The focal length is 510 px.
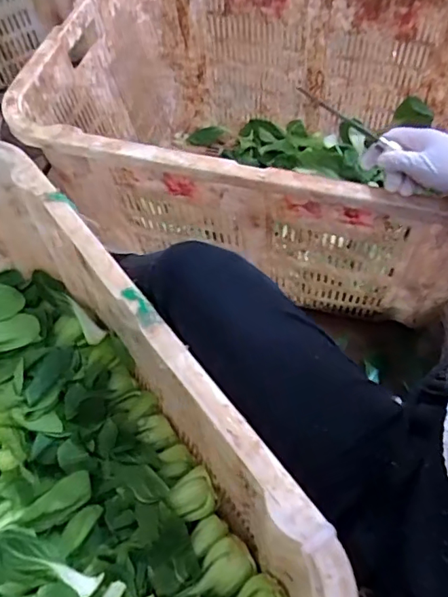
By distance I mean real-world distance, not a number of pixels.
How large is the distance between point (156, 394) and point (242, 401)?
1.098 ft

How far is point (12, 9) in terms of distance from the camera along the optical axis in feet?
2.964

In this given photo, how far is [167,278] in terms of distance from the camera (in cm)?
50.1

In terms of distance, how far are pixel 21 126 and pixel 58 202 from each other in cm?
13.1

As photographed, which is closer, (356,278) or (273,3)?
(356,278)

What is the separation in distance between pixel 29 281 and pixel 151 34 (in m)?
0.512

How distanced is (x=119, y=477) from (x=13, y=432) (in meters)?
0.153

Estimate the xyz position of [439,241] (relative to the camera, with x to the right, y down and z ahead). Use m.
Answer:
(0.259, -0.068, 0.596)

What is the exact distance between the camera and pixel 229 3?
0.881 m

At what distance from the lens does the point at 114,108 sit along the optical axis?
2.919 ft

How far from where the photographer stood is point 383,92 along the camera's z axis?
3.043 ft

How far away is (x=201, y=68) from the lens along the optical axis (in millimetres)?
1000

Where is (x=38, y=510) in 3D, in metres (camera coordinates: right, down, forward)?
(-0.240, 0.276, 0.701)

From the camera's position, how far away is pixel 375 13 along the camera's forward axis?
0.812m

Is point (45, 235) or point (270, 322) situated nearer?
point (270, 322)

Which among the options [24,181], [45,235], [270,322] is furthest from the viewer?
[45,235]

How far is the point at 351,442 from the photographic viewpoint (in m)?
0.450

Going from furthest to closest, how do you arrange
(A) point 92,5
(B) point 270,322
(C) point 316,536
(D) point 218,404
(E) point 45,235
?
(A) point 92,5 > (E) point 45,235 > (B) point 270,322 > (D) point 218,404 > (C) point 316,536

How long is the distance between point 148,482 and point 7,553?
0.595 ft

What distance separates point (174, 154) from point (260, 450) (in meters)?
0.349

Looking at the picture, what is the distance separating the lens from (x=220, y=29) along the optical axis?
0.930 m

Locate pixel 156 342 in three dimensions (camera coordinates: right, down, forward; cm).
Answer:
(-6.2, 4.1, 48.2)

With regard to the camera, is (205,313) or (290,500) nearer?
(290,500)
